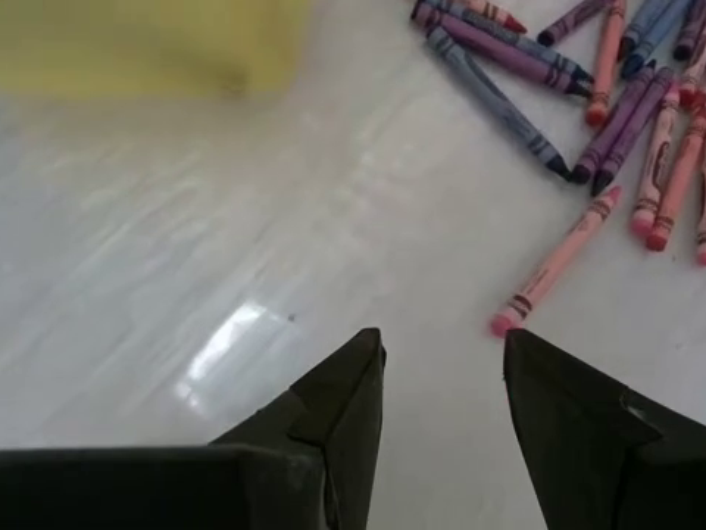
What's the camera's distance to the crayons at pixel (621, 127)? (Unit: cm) The distance between the lens and the crayons at pixel (621, 127) is 21.5 centimetres.
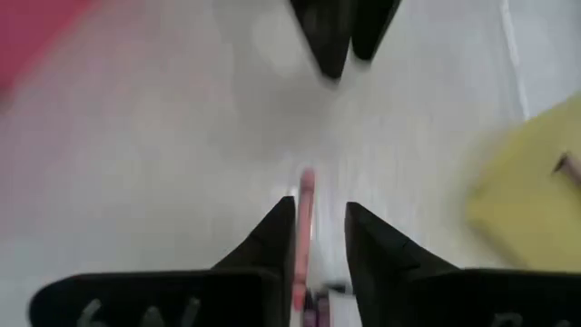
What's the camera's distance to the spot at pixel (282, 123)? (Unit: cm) The distance between the lens and the spot at pixel (282, 123) is 25.1 centimetres.
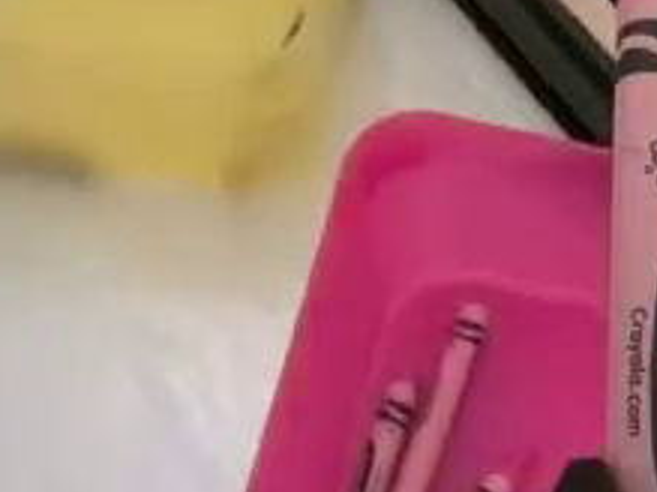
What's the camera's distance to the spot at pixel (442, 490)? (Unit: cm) The distance between the lens and the spot at pixel (442, 490) is 25.6 centimetres.
